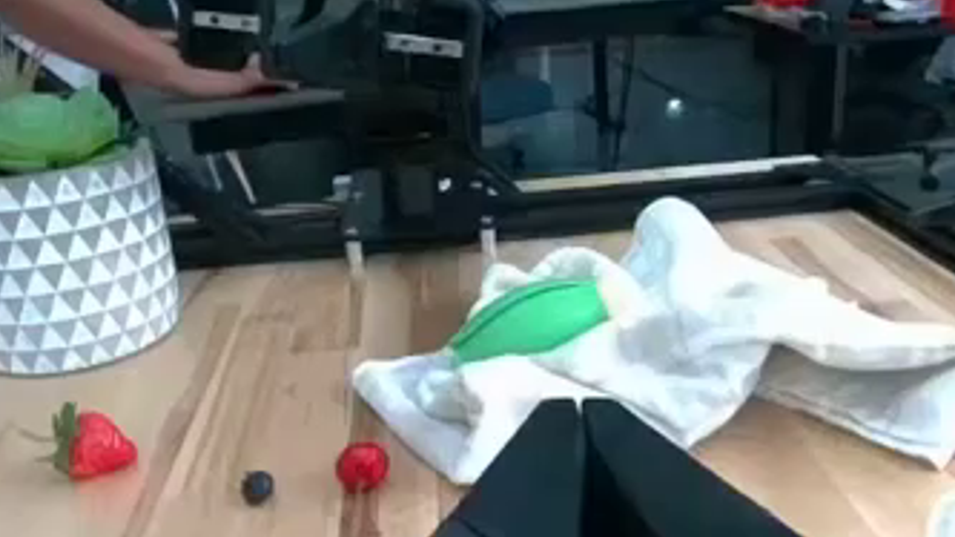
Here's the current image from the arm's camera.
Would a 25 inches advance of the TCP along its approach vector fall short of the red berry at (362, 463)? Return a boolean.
False
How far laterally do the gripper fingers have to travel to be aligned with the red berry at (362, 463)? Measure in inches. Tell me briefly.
For the red berry at (362, 463): 2.9 inches to the left.
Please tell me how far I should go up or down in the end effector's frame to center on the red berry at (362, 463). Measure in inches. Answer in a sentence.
Go 7.0 inches down.
